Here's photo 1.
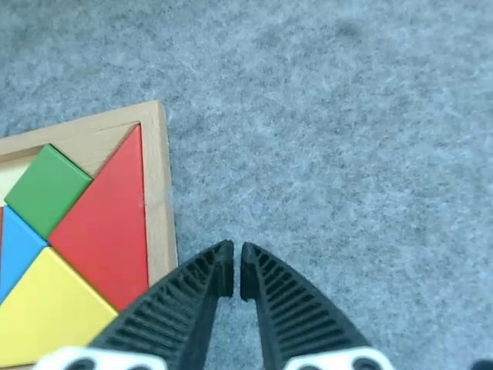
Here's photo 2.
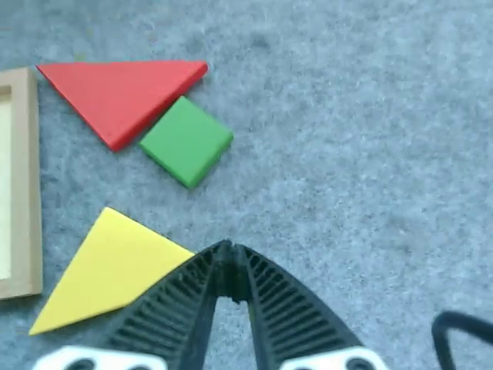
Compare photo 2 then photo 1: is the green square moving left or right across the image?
Left

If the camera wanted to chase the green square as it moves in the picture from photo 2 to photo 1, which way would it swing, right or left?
Left

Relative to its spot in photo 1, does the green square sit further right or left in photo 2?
Right

